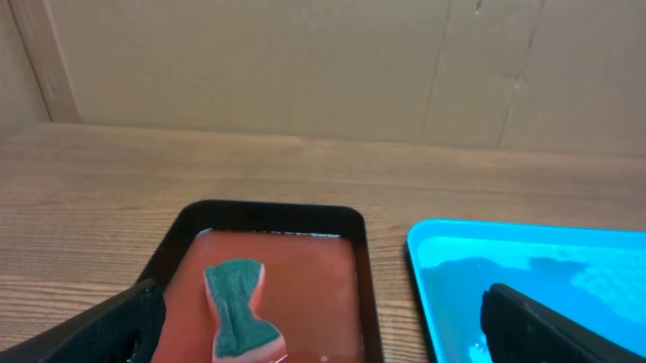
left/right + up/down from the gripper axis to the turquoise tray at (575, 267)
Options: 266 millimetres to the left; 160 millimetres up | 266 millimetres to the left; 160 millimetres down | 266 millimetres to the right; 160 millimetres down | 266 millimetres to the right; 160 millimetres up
266 millimetres to the right; 160 millimetres down
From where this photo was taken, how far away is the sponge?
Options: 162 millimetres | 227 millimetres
227 millimetres
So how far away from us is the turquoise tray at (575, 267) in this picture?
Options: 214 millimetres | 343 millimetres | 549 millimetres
343 millimetres
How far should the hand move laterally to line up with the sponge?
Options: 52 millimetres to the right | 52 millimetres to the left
52 millimetres to the left
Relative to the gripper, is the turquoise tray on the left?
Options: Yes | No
No
